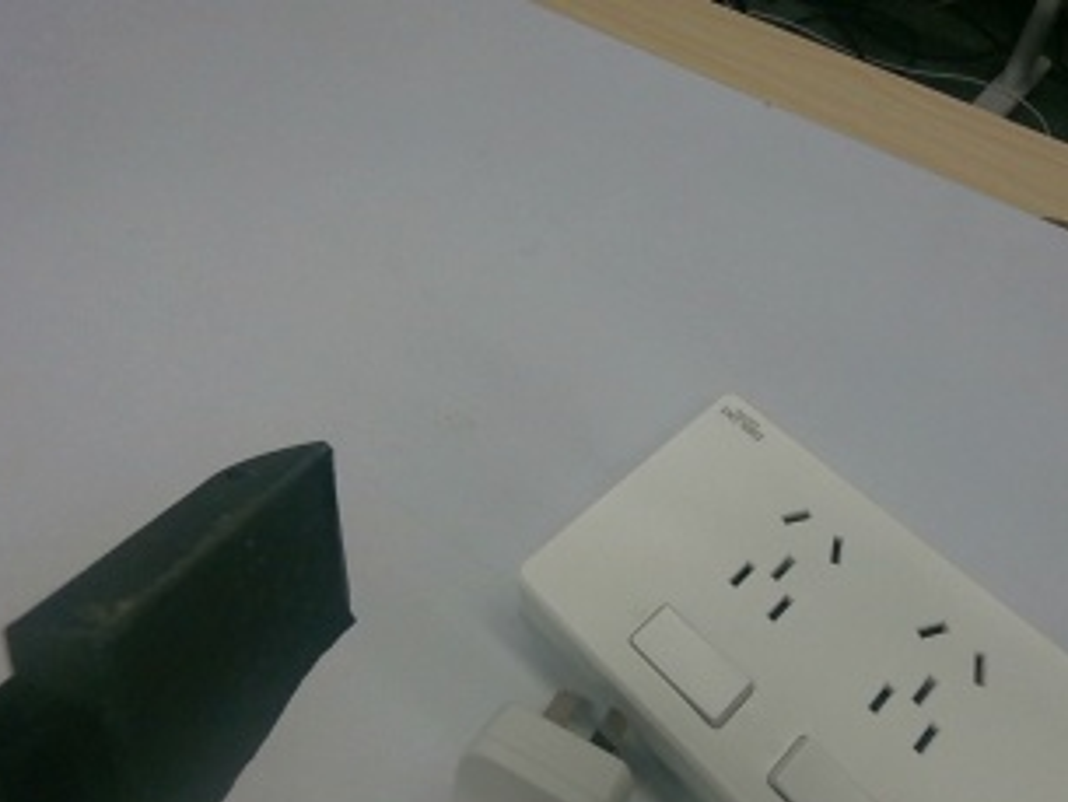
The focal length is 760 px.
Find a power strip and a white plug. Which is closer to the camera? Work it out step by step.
Power strip: at (866, 709), depth ≈ 17.8 cm
White plug: at (544, 786), depth ≈ 15.4 cm
Compare the depths: 15.4 < 17.8
Answer: white plug
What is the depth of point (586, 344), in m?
0.27
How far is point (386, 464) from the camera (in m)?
0.24
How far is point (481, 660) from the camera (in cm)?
20.5
